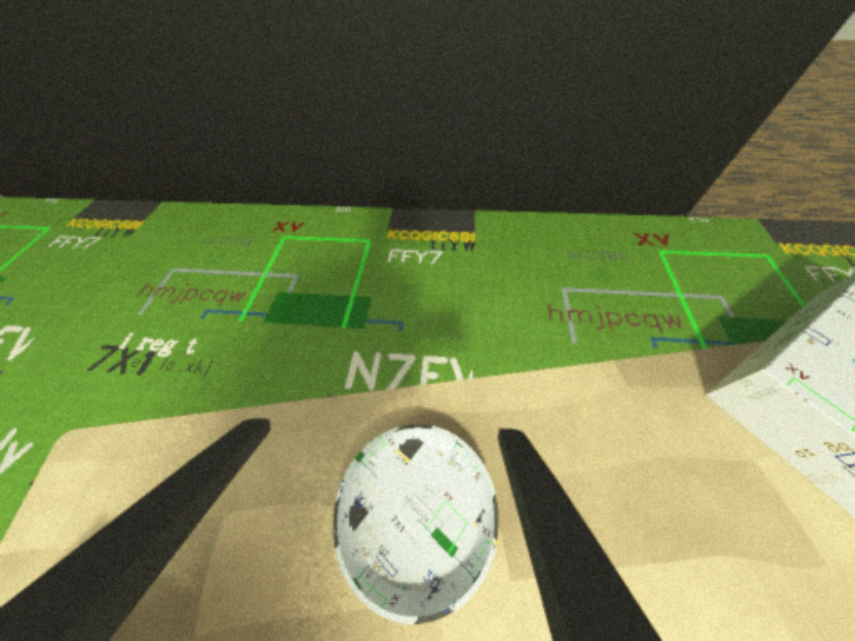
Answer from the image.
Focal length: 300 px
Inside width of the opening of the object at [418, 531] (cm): 9
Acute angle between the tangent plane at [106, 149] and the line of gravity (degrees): 0
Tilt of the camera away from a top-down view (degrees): 33
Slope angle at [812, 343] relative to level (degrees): 0
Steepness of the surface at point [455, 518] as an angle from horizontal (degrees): 0
